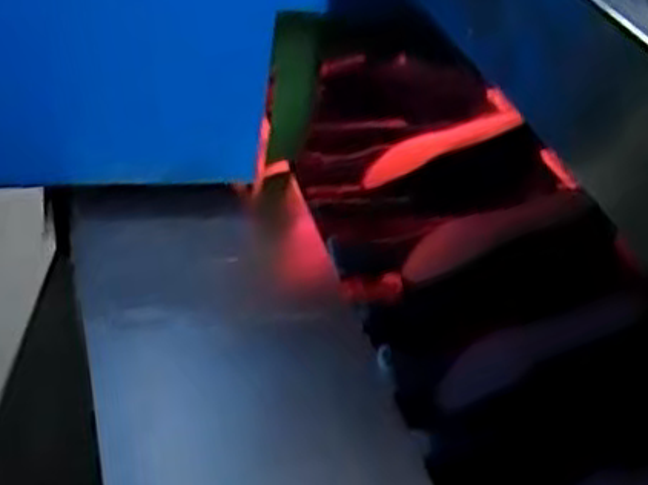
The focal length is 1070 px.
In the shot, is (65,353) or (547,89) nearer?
(547,89)

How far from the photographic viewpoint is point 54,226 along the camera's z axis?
100.5cm

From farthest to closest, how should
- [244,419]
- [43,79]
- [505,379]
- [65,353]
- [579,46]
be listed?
[43,79]
[65,353]
[505,379]
[244,419]
[579,46]

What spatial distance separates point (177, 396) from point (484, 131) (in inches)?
20.66

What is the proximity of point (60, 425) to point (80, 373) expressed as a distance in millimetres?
85

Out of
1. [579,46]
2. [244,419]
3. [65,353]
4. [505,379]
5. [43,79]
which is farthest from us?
[43,79]

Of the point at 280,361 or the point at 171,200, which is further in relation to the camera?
the point at 171,200

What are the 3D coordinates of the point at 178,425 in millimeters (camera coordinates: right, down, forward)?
(-108, 136, 827)

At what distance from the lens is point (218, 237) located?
100.1 centimetres

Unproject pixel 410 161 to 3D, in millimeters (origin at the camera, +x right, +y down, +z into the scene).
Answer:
(100, -93, 1223)

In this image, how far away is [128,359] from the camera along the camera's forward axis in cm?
83.9

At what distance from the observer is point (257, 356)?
91.1 cm

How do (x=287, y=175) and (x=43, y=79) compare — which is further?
(x=43, y=79)

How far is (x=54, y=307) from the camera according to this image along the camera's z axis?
1.064 metres

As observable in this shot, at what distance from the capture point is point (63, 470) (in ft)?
3.901

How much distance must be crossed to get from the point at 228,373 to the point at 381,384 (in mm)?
139

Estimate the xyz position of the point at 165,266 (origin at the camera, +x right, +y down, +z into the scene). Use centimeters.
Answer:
(-13.8, 2.0, 95.3)

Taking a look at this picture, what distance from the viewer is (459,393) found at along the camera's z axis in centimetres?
95.5

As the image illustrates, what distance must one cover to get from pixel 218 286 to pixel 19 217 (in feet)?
0.646

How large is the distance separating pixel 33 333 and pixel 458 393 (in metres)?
0.433

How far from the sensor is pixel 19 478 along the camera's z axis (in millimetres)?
1205

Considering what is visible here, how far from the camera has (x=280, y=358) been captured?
36.20 inches

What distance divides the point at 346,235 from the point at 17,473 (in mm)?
435
